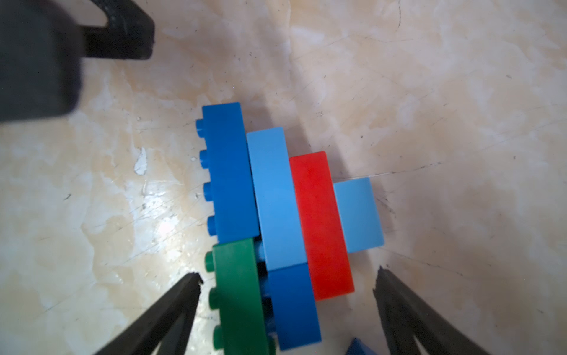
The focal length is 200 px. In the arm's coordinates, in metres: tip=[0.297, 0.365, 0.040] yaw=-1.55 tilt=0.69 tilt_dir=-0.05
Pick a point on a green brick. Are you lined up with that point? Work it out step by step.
Green brick: pixel (239, 292)
Spot straight below the gripper: (286, 288)
Offset right in the picture ≈ -0.021 m
Offset up in the picture ≈ -0.001 m
Picture right, in the arm's axes = (cos(yaw), sin(yaw)) = (cos(-1.55), sin(-1.55)) = (0.021, -1.000)
Picture up, in the arm's axes = (-sin(yaw), cos(yaw)) = (1.000, 0.021)
Move = offset right × picture right + offset up × picture up = -0.021 × (0.021, -1.000) + (-0.001) × (1.000, 0.021) = (-0.001, 0.021) m
Goal = tip + move = (0.297, 0.365) + (-0.001, 0.021) = (0.296, 0.386) m
Length of the move = √((-0.001)² + 0.021²) = 0.021 m
Lined up (within 0.02 m)? 0.021 ≥ 0.02, so no
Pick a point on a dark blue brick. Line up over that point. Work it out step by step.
Dark blue brick: pixel (226, 172)
Spot straight below the gripper: (286, 288)
Offset right in the picture ≈ -0.030 m
Offset up in the picture ≈ 0.051 m
Picture right, in the arm's axes = (cos(yaw), sin(yaw)) = (cos(-1.55), sin(-1.55)) = (0.021, -1.000)
Picture up, in the arm's axes = (-sin(yaw), cos(yaw)) = (1.000, 0.021)
Move = offset right × picture right + offset up × picture up = -0.030 × (0.021, -1.000) + 0.051 × (1.000, 0.021) = (0.050, 0.031) m
Goal = tip + move = (0.297, 0.365) + (0.050, 0.031) = (0.347, 0.396) m
Length of the move = √(0.050² + 0.031²) = 0.059 m
Already lined up (within 0.02 m)? 0.059 ≥ 0.02, so no
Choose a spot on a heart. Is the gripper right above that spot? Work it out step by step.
Heart: pixel (276, 200)
Spot straight below the gripper: (286, 288)
Offset right in the picture ≈ -0.005 m
Offset up in the picture ≈ 0.038 m
Picture right, in the arm's axes = (cos(yaw), sin(yaw)) = (cos(-1.55), sin(-1.55)) = (0.021, -1.000)
Picture up, in the arm's axes = (-sin(yaw), cos(yaw)) = (1.000, 0.021)
Move = offset right × picture right + offset up × picture up = -0.005 × (0.021, -1.000) + 0.038 × (1.000, 0.021) = (0.038, 0.006) m
Goal = tip + move = (0.297, 0.365) + (0.038, 0.006) = (0.335, 0.371) m
Length of the move = √(0.038² + 0.006²) = 0.038 m
Lined up (within 0.02 m)? 0.038 ≥ 0.02, so no
